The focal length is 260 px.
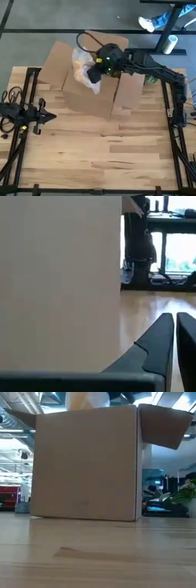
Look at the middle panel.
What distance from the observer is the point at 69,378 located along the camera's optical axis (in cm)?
3.9

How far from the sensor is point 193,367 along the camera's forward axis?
7.5cm

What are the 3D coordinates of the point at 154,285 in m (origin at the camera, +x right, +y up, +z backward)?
(0.162, 0.025, -0.723)

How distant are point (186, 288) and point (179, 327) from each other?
2.155ft

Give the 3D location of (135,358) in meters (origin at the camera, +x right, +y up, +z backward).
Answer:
(0.010, -0.017, -0.068)

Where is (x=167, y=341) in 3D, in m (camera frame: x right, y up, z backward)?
(0.021, -0.014, -0.076)

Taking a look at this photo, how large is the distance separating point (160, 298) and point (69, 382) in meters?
0.65

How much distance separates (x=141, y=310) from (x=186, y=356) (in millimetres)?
520

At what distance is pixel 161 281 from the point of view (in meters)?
0.74

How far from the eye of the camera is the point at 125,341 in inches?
18.66

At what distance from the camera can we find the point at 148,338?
8.0 centimetres

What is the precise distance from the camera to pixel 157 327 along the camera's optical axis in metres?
0.09

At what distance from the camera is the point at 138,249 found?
0.69 meters

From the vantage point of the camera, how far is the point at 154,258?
71.5 centimetres

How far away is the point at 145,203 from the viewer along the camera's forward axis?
0.62 metres
